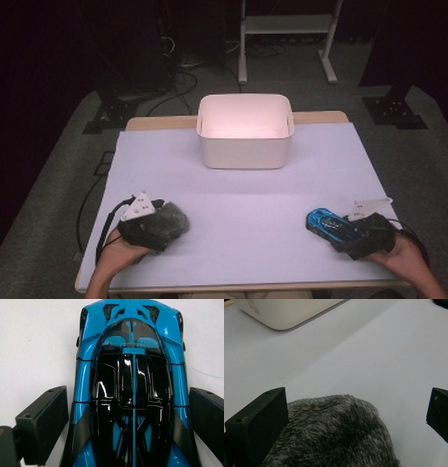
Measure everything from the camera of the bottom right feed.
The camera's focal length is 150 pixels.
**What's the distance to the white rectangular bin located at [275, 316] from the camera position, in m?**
Somewhere near 0.240m.

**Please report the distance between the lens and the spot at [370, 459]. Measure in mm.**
That's 116mm.

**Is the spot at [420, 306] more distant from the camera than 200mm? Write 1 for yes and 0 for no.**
1

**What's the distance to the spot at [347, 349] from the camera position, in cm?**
Around 23.1cm.

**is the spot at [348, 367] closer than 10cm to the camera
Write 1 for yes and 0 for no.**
0

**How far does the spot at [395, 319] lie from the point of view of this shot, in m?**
I'd say 0.276m.

